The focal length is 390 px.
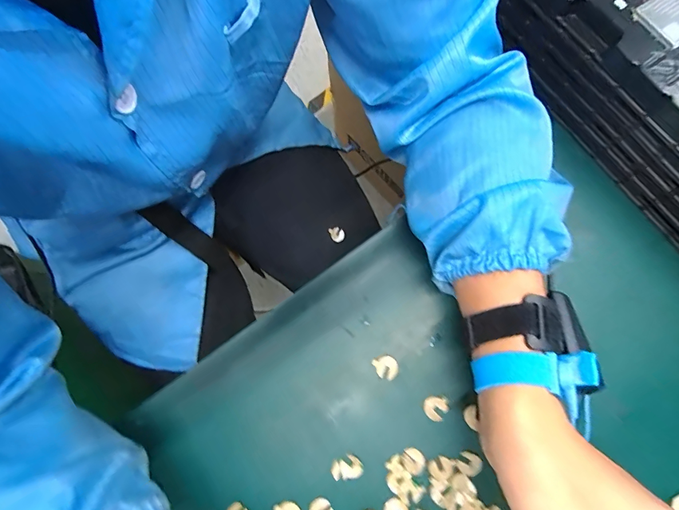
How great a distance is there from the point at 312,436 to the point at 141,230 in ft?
1.062

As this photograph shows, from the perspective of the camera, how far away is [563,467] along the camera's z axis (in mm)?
206

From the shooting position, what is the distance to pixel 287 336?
32.5 cm

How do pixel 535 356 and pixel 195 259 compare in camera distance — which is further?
pixel 195 259

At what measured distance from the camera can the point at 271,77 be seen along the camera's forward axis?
13.02 inches

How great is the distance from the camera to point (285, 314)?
0.331 meters

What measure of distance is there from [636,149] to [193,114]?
34.6cm

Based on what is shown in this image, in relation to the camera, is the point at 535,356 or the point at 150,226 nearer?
the point at 535,356

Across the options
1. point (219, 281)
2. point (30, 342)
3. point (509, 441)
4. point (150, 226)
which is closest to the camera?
point (509, 441)

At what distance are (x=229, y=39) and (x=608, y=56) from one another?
10.91 inches

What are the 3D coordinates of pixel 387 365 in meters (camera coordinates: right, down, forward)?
(0.040, 0.091, 0.317)

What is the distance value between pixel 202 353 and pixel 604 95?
0.533 meters

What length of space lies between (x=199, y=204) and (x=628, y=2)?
1.499 feet

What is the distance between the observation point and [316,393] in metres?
0.316

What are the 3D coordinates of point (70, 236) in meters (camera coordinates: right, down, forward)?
(-0.304, -0.020, 0.437)

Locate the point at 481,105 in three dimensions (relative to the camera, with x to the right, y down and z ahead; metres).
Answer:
(0.109, -0.114, 0.297)

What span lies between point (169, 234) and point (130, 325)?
0.458 ft

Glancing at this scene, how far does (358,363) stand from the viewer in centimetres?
32.1

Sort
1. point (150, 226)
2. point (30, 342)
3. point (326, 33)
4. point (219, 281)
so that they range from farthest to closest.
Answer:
point (219, 281) > point (150, 226) > point (326, 33) > point (30, 342)

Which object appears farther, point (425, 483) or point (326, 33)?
point (326, 33)

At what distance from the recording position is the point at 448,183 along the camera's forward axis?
0.969 ft

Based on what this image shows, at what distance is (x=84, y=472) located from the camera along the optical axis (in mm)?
230

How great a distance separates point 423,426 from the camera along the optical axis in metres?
0.307
